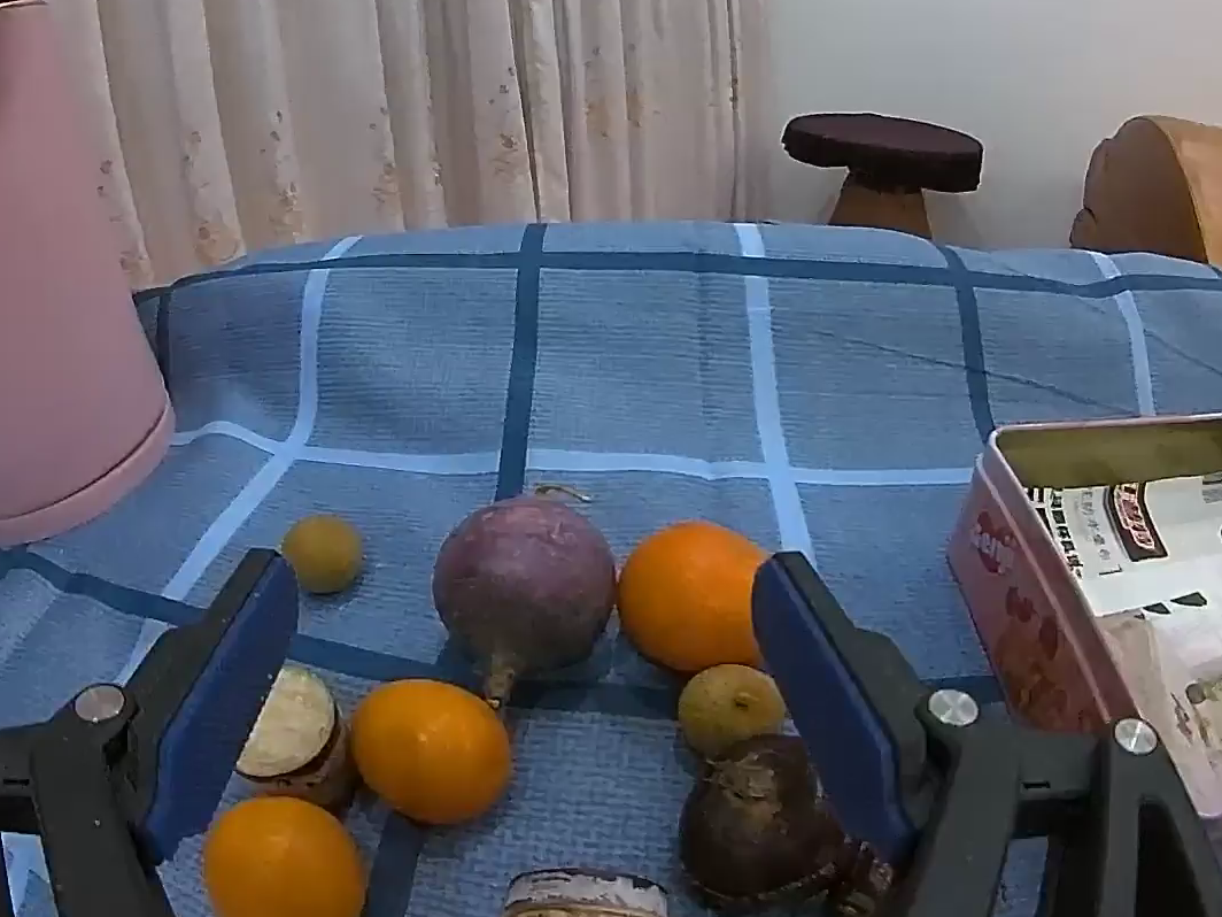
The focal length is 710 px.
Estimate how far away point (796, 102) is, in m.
2.323
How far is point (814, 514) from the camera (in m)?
0.236
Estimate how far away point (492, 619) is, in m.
0.172
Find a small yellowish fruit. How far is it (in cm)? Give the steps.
Pixel: (318, 546)
Edge pixels: (306, 517), (345, 588)
Size in pixels = √((345 − 306)² + (588 − 517)²) = 81 px
Actual size ≈ 2.7 cm
Distance from the camera = focal length × actual size / size in pixels = 710 × 2.7 / 81 = 23.7 cm
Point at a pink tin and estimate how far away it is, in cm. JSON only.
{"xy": [1052, 661], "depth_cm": 13.7}
